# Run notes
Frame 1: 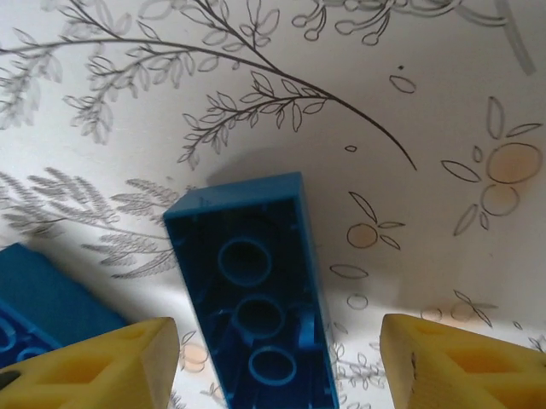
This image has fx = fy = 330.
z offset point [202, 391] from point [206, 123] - 3.5 cm.
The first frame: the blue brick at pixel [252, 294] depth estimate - 8.3 cm.
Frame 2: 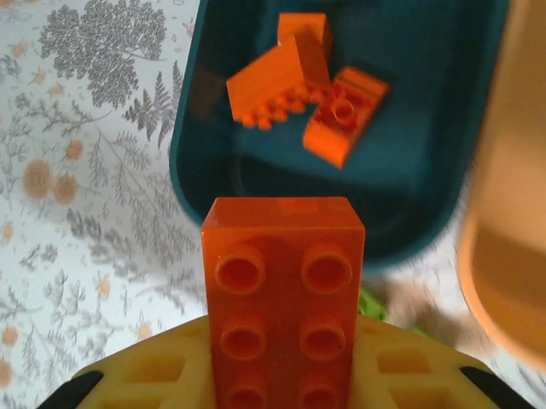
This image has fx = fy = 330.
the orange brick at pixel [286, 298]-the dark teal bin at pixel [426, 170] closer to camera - The orange brick.
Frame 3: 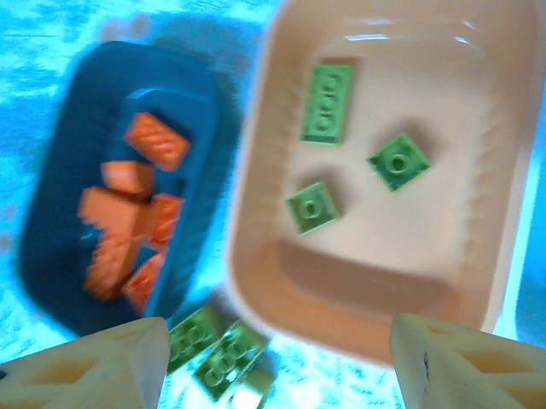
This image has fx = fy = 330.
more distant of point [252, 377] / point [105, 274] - Point [105, 274].
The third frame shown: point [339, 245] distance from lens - 26.2 cm.
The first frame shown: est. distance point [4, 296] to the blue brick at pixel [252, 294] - 7.0 cm.
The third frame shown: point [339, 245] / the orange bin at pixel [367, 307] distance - 5.0 cm.
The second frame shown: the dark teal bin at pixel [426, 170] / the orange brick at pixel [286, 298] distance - 18.0 cm.
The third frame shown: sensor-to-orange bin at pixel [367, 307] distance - 24.9 cm.
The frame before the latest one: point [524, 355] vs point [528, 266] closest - Point [524, 355].
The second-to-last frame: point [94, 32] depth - 31.9 cm.
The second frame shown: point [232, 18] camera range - 22.6 cm.
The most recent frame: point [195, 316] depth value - 28.4 cm.
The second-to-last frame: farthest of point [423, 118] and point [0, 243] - Point [0, 243].
